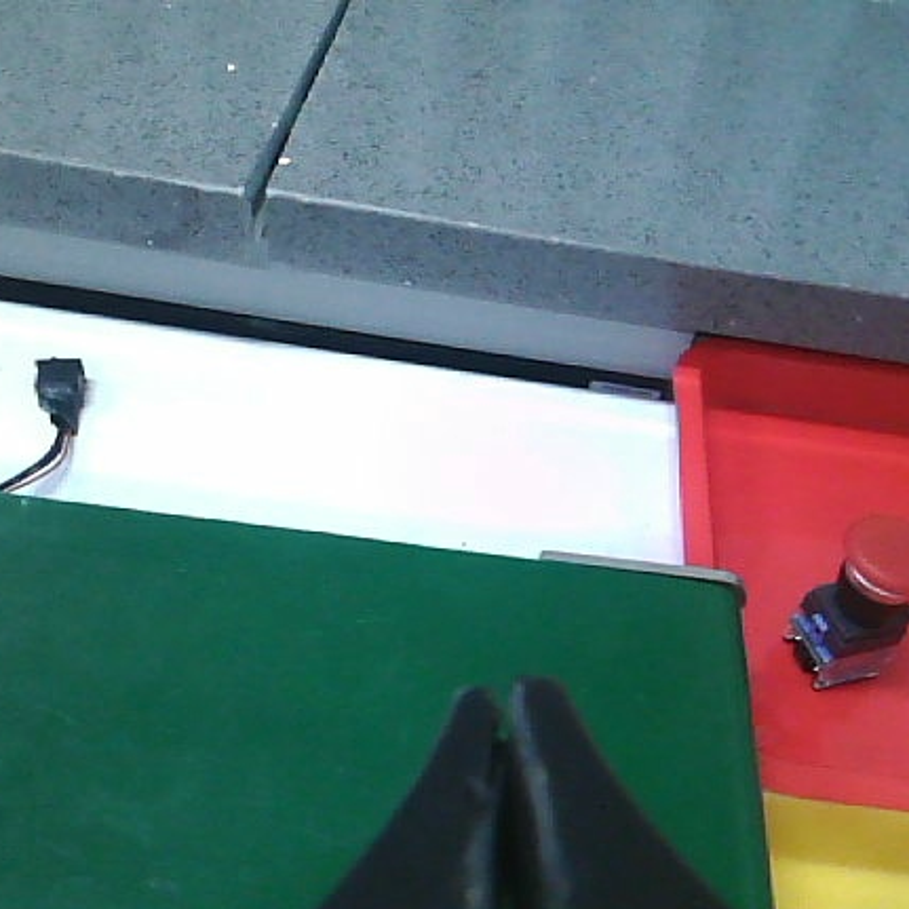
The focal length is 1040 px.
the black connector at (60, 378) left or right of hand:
left
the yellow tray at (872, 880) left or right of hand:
right
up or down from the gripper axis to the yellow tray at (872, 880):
down
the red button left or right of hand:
right
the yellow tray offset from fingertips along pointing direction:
21.5 cm
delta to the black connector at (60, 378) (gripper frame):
left by 21.4 cm, down by 5.6 cm, forward by 37.9 cm
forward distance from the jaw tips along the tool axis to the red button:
26.3 cm
